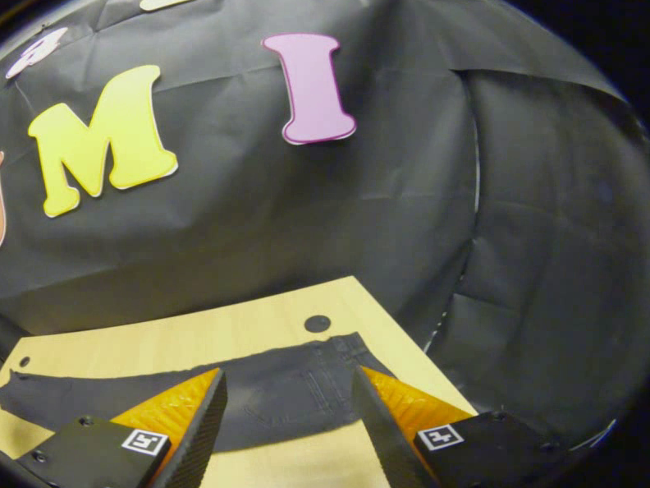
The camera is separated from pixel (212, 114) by 41.0 centimetres.
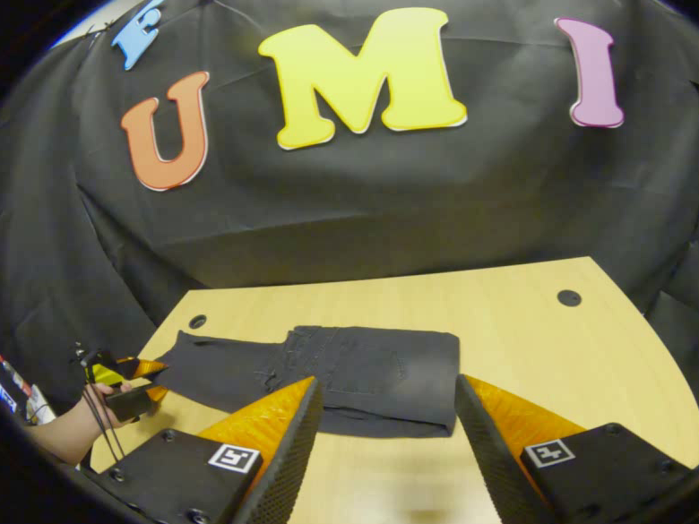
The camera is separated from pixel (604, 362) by 29.5 centimetres.
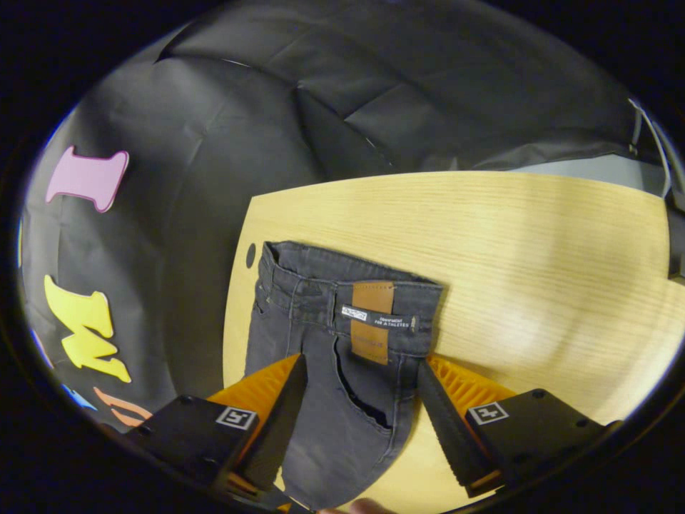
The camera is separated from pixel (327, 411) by 18.7 centimetres.
